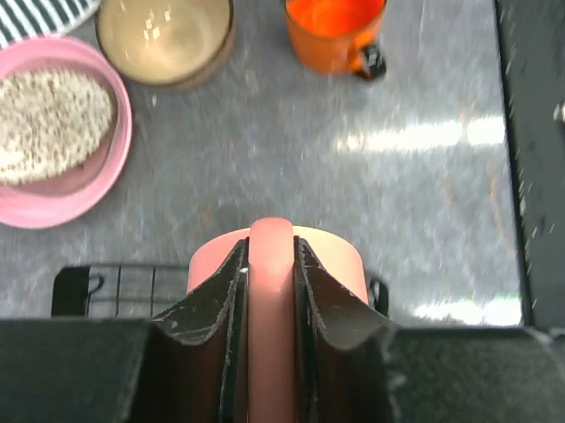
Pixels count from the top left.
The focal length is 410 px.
dist point (355, 126) to point (44, 44) (cm) = 33.4
point (49, 74) range from camera (cm) = 40.7
additional distance point (44, 44) beyond point (209, 412) (cm) = 34.8
